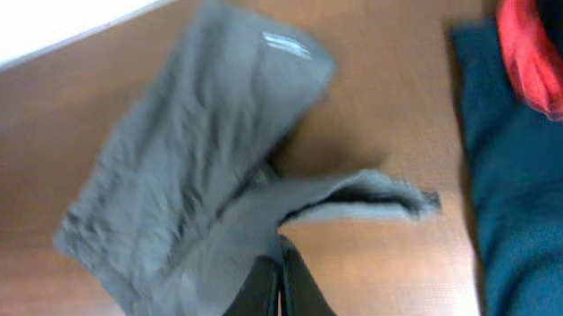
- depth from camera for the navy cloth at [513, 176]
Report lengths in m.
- 0.319 m
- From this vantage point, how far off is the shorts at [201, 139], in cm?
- 45.0 cm
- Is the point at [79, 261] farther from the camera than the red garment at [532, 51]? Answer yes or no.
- Yes
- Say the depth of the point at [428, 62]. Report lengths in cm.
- 38.2 cm
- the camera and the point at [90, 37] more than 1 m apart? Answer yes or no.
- No
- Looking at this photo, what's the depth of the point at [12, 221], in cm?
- 57.4 cm
